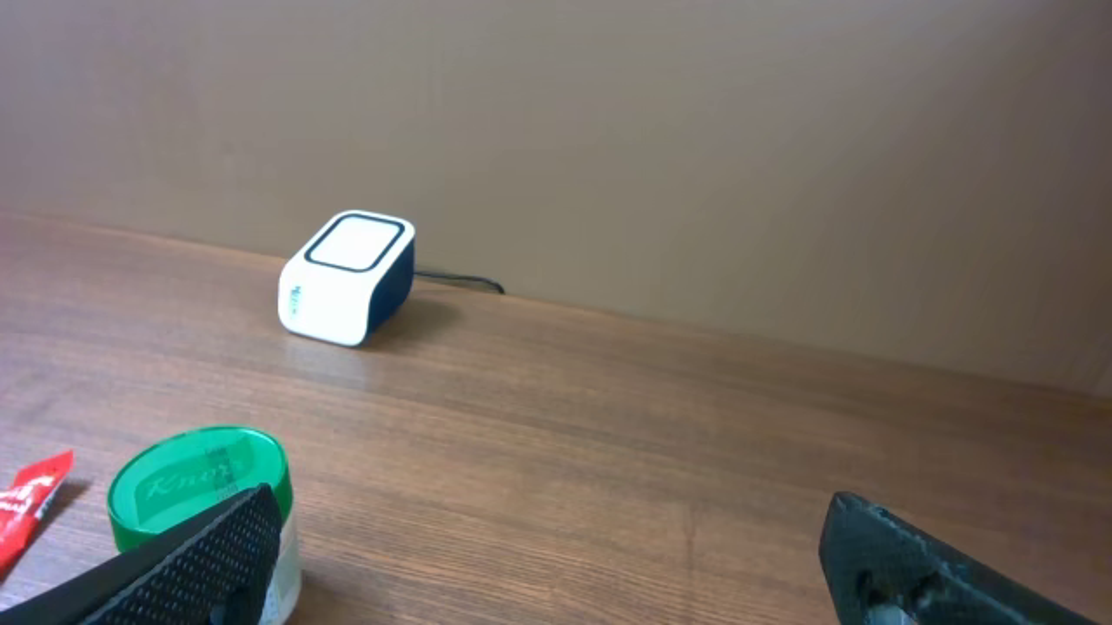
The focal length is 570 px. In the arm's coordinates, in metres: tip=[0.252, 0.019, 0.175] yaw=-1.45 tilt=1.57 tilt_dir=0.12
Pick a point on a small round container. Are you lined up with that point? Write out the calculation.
Small round container: at (221, 459)
Where the gripper would land if it went straight down: below the image
Error right in the image ≈ -0.130 m
Error up in the image ≈ 0.117 m
Image right, in the arm's axes = (cos(yaw), sin(yaw)) = (cos(-1.45), sin(-1.45)) = (0.121, -0.993)
Image up, in the arm's axes = (-sin(yaw), cos(yaw)) = (0.993, 0.121)
Move = error right × image right + error up × image up = -0.130 × (0.121, -0.993) + 0.117 × (0.993, 0.121) = (0.100, 0.143) m
New position = tip + move = (0.252, 0.019) + (0.100, 0.143) = (0.352, 0.162) m
Length of the move = √(0.100² + 0.143²) = 0.174 m
Lined up (within 0.02 m)? 0.174 ≥ 0.02, so no
